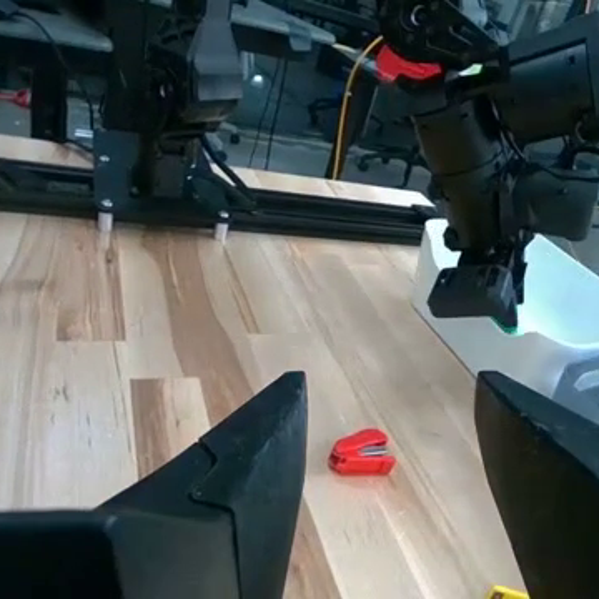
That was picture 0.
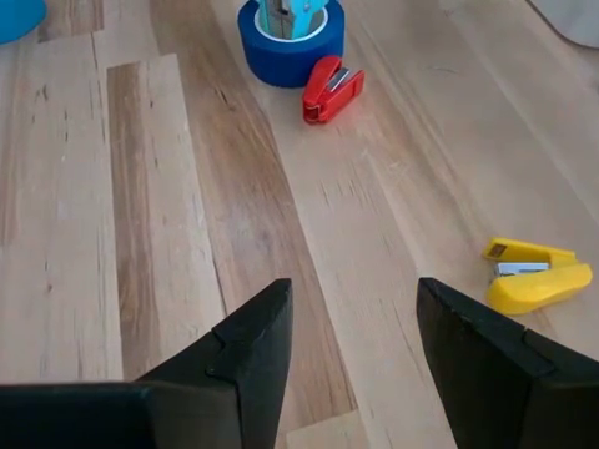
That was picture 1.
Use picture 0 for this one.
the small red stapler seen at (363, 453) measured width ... 27 millimeters
